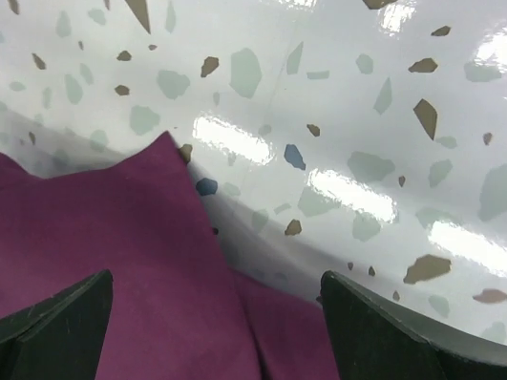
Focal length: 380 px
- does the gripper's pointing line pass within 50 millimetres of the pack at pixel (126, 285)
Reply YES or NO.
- NO
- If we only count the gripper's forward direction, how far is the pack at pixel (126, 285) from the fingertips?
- 0.03 metres
